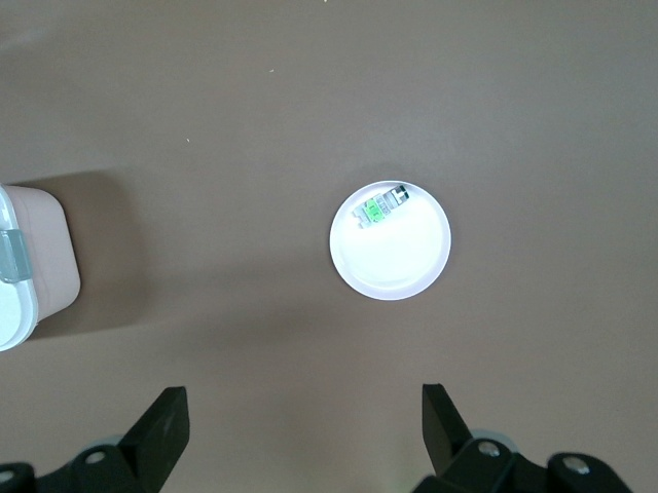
Input: Planning a pinch grasp: is the pink plate narrower than the 40 cm finger gap? (yes/no)
Output: Yes
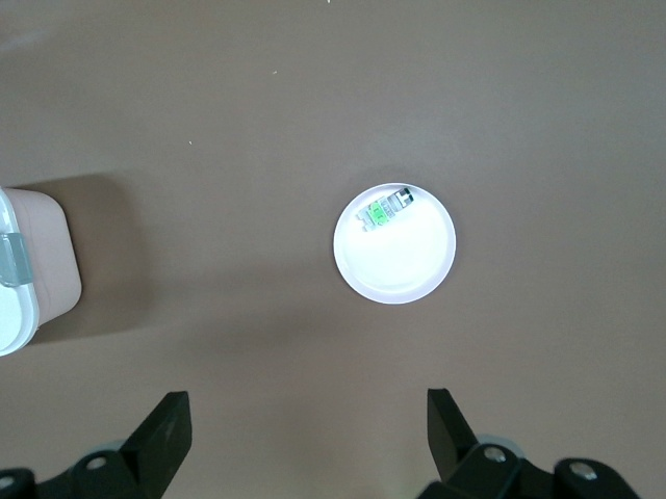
Input: Planning a pinch grasp: is the pale pink plate narrower than the 47 cm finger gap? (yes/no)
Output: Yes
